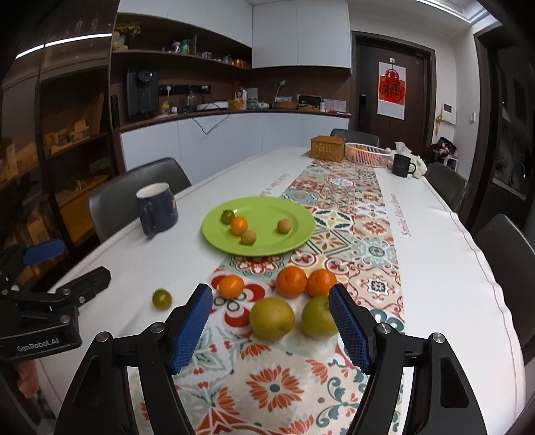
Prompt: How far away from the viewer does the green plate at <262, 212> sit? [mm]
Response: About 461 mm

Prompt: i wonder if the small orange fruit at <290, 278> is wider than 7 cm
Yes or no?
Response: No

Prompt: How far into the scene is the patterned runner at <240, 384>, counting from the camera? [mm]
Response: About 167 mm

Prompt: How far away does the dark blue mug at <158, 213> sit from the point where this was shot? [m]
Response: About 0.380 m

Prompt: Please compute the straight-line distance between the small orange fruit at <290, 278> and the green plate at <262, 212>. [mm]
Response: About 233 mm

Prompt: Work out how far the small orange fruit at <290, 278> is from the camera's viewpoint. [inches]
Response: About 10.0 in

